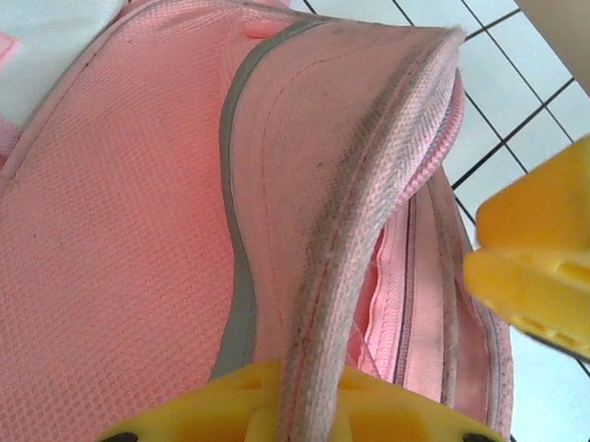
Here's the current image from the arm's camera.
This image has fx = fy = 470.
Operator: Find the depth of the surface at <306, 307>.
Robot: Around 7.1 cm.
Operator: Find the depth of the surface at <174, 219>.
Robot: Around 18.3 cm.
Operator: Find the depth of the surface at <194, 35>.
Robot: Around 22.4 cm.
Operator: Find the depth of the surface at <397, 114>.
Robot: Around 8.1 cm.
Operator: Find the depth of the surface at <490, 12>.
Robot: Around 50.1 cm.
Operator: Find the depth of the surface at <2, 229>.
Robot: Around 16.8 cm.
